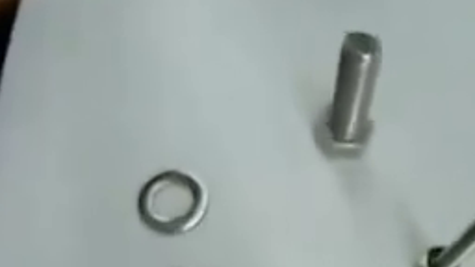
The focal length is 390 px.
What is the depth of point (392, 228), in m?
0.174
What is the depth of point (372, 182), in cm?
19.0
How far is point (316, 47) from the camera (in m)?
0.258
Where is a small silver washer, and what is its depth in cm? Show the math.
Position in the image: (184, 221)
Edge pixels: (138, 202), (206, 202)
Size in the image = 206 - 138 = 68 px
True size: about 3.6 cm
Distance = focal length * true size / size in the image = 390 * 3.6 / 68 = 20.6 cm
